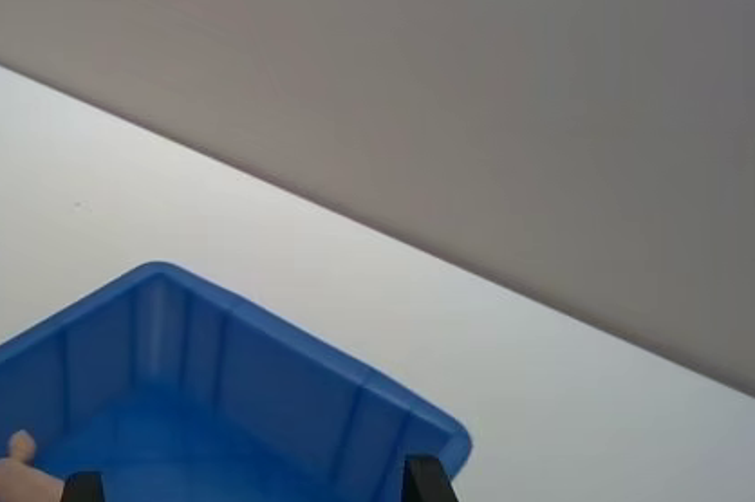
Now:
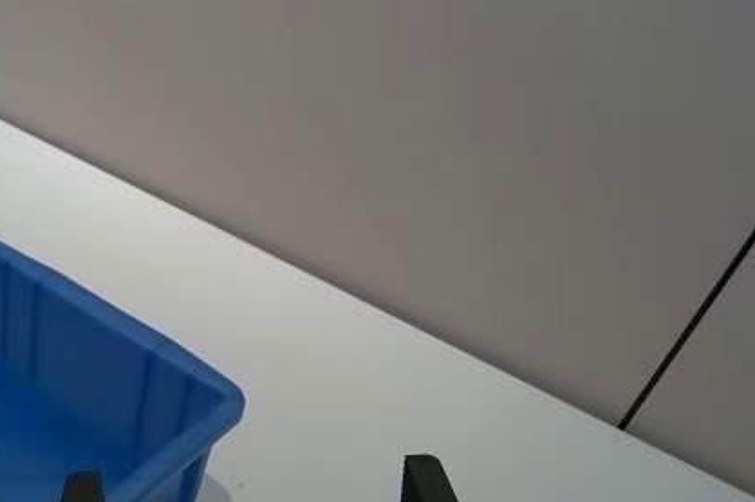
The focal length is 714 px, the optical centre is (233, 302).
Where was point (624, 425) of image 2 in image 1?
out of view
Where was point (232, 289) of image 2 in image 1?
[395, 294]
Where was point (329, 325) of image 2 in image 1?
[504, 330]
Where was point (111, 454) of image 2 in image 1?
[309, 488]
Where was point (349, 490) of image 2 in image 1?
out of view
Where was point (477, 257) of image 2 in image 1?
[673, 251]
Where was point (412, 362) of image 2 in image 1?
[601, 368]
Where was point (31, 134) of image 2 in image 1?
[161, 135]
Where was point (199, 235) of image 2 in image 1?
[350, 235]
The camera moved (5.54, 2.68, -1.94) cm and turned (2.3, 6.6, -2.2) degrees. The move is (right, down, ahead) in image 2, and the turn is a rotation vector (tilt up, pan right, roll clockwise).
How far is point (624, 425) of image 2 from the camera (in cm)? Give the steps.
Same point in image 1: out of view, so can't triangulate
Estimated depth ≈ 48.4 cm
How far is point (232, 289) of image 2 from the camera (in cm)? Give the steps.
Same point in image 1: (395, 294)
Lens distortion: small
With the camera's turn undone = (395, 294) rotated by (-2.3, -6.6, 2.2) degrees = (310, 327)
Shift in x = 310 − 232 = 78 px
Pixels from centre = 310 − 233 = 77 px
Depth = (focal length × move right − pixels from centre × move ahead) / shift = (714 × 5.54 − 77 × (-1.94)) / 78 = (3955.56 − (-149.38)) / 78 = 4104.94 / 78 = 52.6 cm
